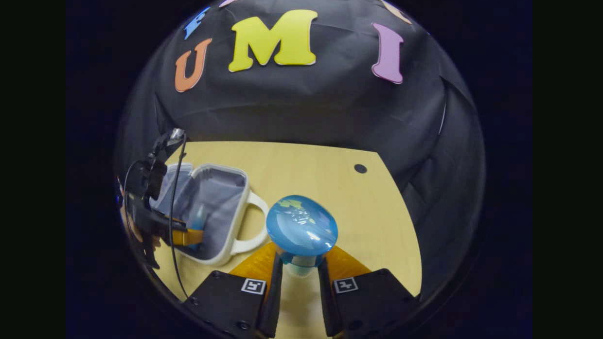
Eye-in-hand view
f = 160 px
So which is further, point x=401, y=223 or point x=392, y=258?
point x=401, y=223
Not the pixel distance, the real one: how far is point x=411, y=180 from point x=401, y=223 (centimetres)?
58.6
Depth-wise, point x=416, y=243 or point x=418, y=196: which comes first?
point x=416, y=243
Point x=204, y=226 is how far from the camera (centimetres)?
30.2
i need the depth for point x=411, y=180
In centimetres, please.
76.9
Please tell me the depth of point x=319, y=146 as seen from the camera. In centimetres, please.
61.7
